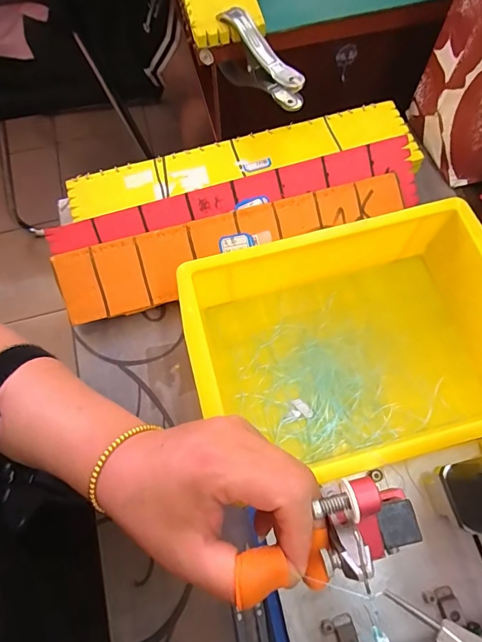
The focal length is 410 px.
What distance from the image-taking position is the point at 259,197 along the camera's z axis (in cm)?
38.6

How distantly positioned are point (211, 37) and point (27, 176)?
154.6cm

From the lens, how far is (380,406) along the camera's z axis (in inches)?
13.38

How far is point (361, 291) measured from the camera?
38.3cm

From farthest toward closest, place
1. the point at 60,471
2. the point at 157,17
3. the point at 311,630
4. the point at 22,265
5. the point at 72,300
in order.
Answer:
the point at 22,265 > the point at 157,17 > the point at 72,300 > the point at 311,630 > the point at 60,471

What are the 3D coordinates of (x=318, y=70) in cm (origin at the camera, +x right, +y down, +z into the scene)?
(9.3, -30.1, 49.0)

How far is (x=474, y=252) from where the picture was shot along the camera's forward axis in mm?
333

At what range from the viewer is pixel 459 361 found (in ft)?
1.16

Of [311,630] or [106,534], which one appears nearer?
[311,630]

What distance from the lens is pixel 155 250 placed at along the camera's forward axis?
1.223ft

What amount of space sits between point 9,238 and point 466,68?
4.436 feet

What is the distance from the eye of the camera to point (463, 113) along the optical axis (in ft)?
1.25

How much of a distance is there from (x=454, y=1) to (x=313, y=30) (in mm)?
137

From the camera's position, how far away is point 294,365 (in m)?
0.36

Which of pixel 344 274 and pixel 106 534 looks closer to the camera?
pixel 106 534

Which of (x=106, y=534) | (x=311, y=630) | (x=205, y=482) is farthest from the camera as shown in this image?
(x=106, y=534)

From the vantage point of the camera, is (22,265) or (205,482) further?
(22,265)

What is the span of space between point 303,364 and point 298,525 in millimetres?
181

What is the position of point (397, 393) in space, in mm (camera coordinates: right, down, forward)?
(132, 61, 345)

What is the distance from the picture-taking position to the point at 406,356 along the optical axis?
1.176 ft

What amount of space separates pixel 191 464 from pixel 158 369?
0.18 metres

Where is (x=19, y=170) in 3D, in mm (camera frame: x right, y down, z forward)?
(-894, -610, 1645)

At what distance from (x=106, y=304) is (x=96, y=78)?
2.365 feet
